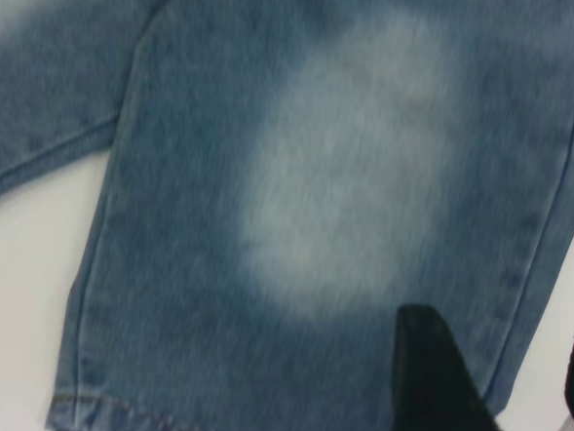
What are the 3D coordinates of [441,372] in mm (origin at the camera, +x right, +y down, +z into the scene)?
(25, 25, 98)

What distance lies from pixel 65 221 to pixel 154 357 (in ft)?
0.251

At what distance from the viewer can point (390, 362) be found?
11.27 inches

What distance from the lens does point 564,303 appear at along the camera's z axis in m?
0.303

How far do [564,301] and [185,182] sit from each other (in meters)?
0.198

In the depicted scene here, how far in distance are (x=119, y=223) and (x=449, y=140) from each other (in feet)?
0.554

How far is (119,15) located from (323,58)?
4.08 inches

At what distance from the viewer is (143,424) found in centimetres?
27.1

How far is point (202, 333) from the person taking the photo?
0.909ft

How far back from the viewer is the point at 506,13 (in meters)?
0.321

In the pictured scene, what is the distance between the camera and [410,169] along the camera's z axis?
0.302 meters

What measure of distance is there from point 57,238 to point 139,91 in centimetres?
8.0

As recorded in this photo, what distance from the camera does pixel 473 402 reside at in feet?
0.297

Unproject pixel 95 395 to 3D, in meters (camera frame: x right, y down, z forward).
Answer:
(-0.086, 0.081, 0.270)

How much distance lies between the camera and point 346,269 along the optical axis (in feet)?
0.950

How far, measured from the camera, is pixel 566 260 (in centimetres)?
30.7

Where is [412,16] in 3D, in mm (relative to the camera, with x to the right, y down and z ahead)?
(66, -104, 315)

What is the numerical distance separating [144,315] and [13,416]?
2.82 inches
